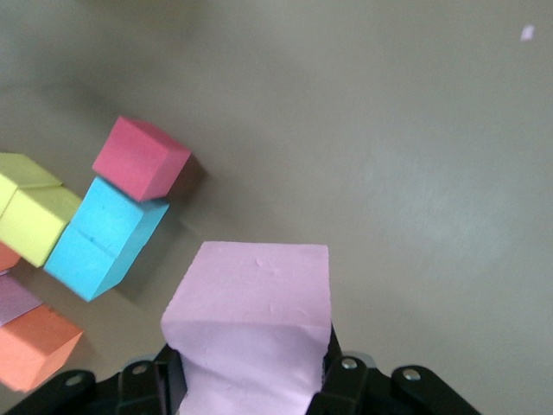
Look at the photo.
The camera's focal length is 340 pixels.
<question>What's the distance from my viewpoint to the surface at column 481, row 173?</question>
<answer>Around 34.6 cm.</answer>
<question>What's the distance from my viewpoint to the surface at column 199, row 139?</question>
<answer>Around 37.0 cm.</answer>
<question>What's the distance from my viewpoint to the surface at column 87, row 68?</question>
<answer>Around 37.1 cm.</answer>
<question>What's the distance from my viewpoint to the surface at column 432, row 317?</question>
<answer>Around 37.2 cm.</answer>
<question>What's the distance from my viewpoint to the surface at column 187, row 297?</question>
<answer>Around 12.9 cm.</answer>
